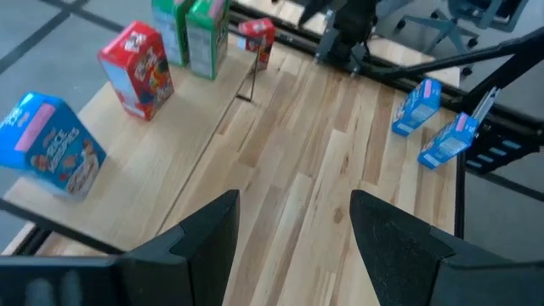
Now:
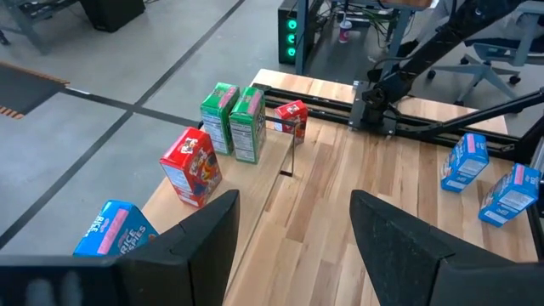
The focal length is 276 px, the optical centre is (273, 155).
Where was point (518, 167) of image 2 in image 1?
[462, 115]
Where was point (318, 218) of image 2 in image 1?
[272, 146]
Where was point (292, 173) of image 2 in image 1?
[251, 99]
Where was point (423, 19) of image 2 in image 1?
out of view
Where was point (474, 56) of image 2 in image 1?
[445, 11]
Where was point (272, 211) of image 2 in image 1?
[226, 134]
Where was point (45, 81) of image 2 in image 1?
out of view
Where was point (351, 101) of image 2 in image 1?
[321, 32]
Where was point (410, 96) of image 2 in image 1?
[380, 36]
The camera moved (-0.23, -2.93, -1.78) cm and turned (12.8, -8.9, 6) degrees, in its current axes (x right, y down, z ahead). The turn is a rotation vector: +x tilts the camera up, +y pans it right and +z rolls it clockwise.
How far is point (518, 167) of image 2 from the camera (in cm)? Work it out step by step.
Match in image 1: (462, 115)
Lens distortion: small
With the camera's turn undone = (462, 115) rotated by (-12.8, 8.9, -6) degrees = (526, 152)
Parallax in y = 152 − 167 = -15 px
Pixels from centre = 152 − 155 = -3 px
Depth = (focal length × move down − pixels from centre × move ahead) / parallax = (276 × (-2.93) − (-3) × (-1.78)) / (-15) = (-808.68 − 5.34) / (-15) = -814.02 / (-15) = 54.3 cm
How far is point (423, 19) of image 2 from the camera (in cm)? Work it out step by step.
Match in image 1: out of view, so can't triangulate
Depth by eye ≈ 264.2 cm
